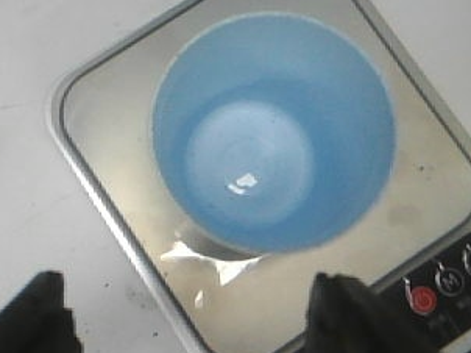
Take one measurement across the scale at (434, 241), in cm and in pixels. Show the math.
Actual span ≈ 14.2 cm
Opposite edges: (158, 298), (448, 111)
Apparent span = sqrt((448 - 158)^2 + (298 - 111)^2) = 345 px
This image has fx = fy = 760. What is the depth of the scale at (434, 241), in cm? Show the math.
Distance from the camera = focal length * actual span / apparent span = 760 * 14.2 / 345 = 31.3 cm
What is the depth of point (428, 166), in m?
0.315
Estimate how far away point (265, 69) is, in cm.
25.8
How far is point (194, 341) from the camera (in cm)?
30.2
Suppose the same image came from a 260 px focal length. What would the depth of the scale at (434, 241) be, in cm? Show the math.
Distance from the camera = focal length * actual span / apparent span = 260 * 14.2 / 345 = 10.7 cm
